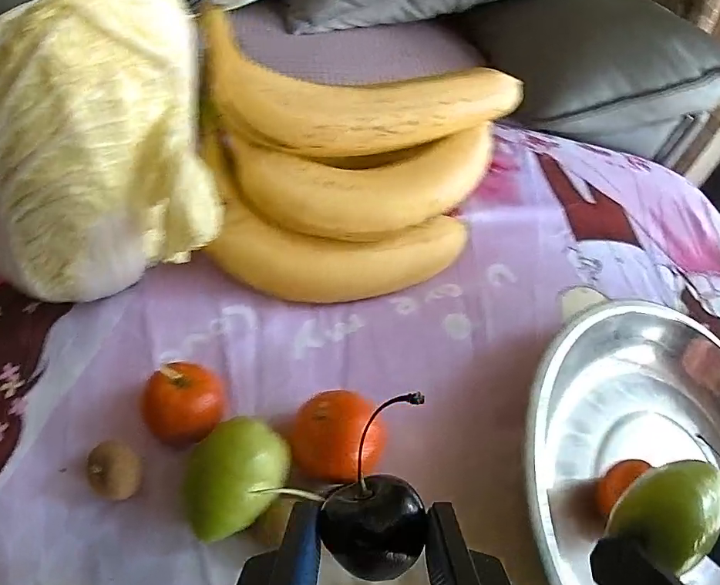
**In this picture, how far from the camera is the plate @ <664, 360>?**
27.0 cm.

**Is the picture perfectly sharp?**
No, it looks a little soft and blurry in places.

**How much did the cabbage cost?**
I can't tell its price from the photo.

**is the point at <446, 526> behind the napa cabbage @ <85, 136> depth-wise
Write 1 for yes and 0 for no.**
0

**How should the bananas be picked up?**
Gently, to avoid bruising them

